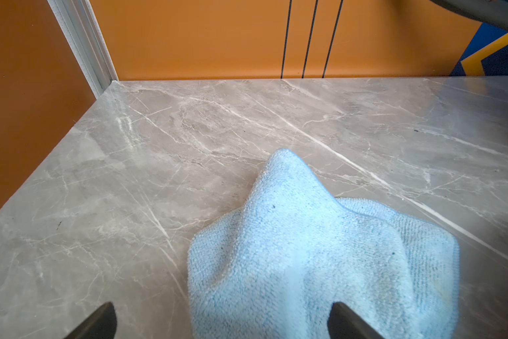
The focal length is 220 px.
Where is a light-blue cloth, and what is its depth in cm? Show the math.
Position in the image: (306, 249)
Opposite edges: (188, 269), (458, 269)
Apparent size = 458 - 188 = 270 px
Real size ≈ 19.1 cm
Distance = focal length · real size / apparent size = 220 · 19.1 / 270 = 15.6 cm
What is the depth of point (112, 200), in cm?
22.7
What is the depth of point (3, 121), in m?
0.276
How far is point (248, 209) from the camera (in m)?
0.157
